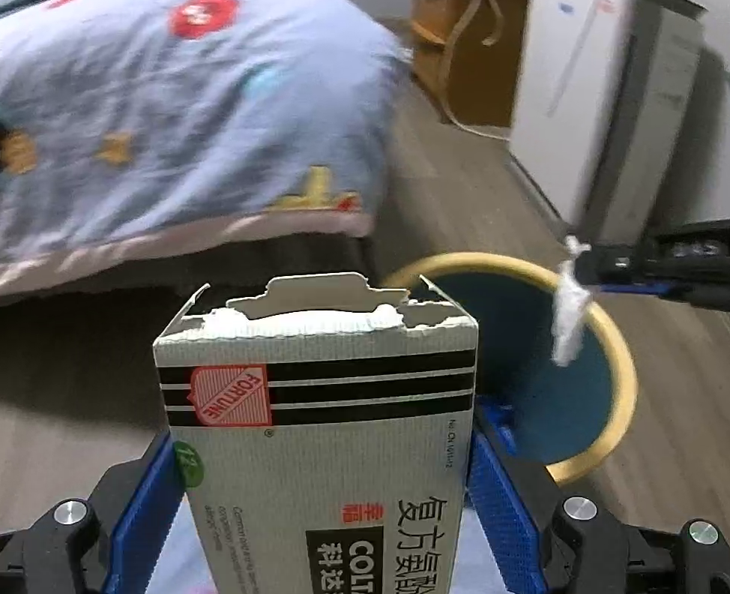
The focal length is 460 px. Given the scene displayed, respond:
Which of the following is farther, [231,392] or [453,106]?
[453,106]

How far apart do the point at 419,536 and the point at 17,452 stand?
2.307ft

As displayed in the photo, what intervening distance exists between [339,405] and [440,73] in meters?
1.462

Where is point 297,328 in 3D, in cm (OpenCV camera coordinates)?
(-1.4, 0.7, 9.7)

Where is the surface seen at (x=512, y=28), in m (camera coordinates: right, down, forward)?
(0.459, -0.804, 1.175)

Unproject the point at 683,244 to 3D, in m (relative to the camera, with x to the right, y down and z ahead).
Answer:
(0.129, -0.021, 0.153)

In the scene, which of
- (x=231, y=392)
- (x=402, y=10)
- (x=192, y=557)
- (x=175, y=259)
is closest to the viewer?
(x=231, y=392)

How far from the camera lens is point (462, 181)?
1.141 m

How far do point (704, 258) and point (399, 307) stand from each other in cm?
13.3

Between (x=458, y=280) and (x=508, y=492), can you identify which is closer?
(x=508, y=492)

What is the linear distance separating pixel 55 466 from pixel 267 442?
0.633 metres

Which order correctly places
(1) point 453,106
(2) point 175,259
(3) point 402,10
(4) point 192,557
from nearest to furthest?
(4) point 192,557
(2) point 175,259
(1) point 453,106
(3) point 402,10

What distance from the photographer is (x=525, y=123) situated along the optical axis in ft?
3.518

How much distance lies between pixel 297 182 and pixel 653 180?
86.9 centimetres

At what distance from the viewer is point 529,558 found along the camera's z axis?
6.8 centimetres

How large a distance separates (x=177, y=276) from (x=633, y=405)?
52.8cm

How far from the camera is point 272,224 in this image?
1.315 ft

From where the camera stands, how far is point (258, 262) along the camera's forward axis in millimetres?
564

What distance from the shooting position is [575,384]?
451 mm

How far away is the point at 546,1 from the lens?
833 mm

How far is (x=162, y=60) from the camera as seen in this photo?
401 millimetres

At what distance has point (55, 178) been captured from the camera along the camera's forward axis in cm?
43.6
